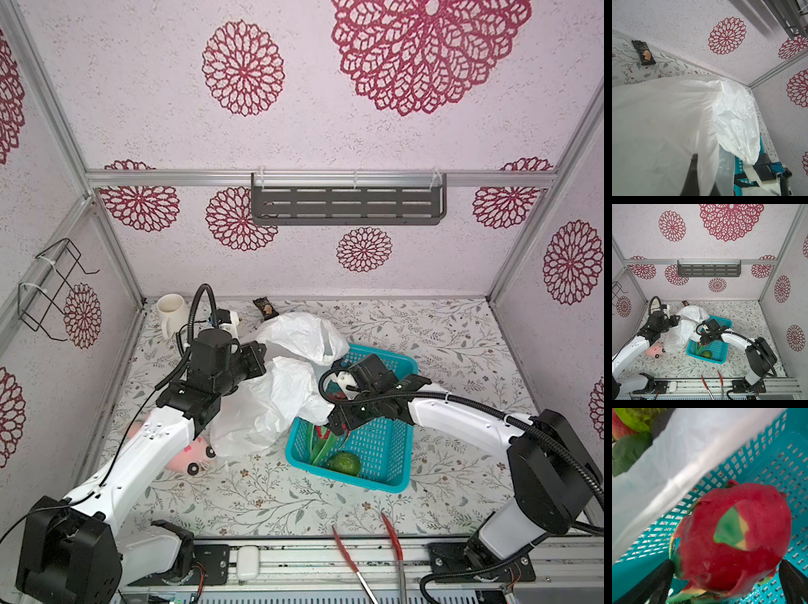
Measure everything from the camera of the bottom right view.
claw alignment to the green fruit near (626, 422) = Left 13.8 cm; up 11.3 cm
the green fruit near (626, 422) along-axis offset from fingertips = 12.4 cm
